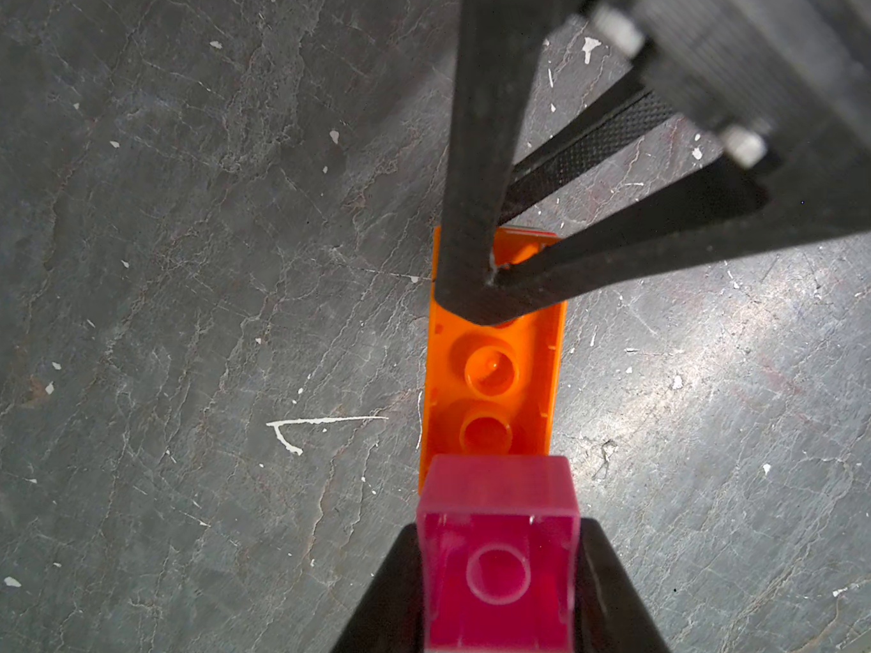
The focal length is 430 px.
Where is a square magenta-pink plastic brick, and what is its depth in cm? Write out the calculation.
Location: (498, 516)
Opposite edges: (422, 553), (575, 555)
Span in pixels = sqrt((575 - 422)^2 + (555 - 553)^2) = 153 px
True span ≈ 2.9 cm
Depth = focal length * true span / span in pixels = 430 * 2.9 / 153 = 8.2 cm
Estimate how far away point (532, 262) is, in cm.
9.2
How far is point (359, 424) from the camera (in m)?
0.243
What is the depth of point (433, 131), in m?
0.215
